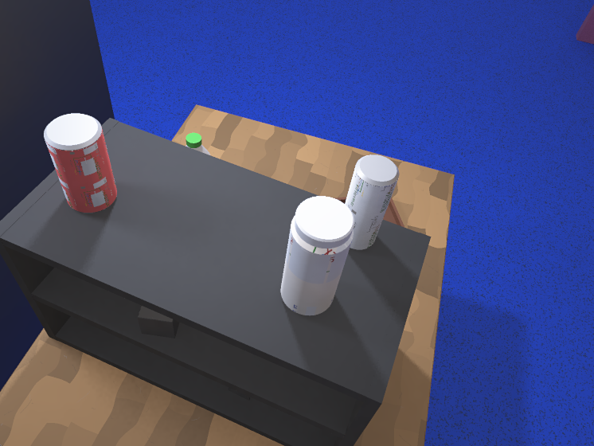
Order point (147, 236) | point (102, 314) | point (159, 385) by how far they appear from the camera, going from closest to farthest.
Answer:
point (147, 236), point (102, 314), point (159, 385)

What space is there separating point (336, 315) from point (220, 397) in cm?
30.9

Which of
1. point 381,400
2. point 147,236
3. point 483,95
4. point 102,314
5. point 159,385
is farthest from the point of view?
point 483,95

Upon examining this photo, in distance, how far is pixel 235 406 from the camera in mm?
813

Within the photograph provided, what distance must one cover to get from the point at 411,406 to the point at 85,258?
579 mm

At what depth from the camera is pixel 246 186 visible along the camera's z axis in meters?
0.745

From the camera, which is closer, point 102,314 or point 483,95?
point 102,314

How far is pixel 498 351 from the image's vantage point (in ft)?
5.553

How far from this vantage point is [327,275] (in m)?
0.551

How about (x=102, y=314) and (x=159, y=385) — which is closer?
(x=102, y=314)

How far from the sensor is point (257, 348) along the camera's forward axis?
0.587 metres

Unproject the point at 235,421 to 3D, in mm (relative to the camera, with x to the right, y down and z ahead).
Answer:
(-99, 318, 808)

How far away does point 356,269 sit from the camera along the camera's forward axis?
673 millimetres

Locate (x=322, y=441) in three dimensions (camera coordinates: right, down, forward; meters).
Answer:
(0.041, 0.343, 0.794)

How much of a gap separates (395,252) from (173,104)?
6.065ft

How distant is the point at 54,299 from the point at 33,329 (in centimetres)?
70.1

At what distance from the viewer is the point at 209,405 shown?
0.809 metres

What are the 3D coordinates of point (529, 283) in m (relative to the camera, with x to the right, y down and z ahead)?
(0.863, 0.226, 1.886)

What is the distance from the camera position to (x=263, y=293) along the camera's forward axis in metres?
0.634

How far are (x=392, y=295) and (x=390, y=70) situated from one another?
2.243m

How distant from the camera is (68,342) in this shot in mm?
849

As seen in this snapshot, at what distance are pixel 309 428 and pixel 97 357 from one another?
1.217ft
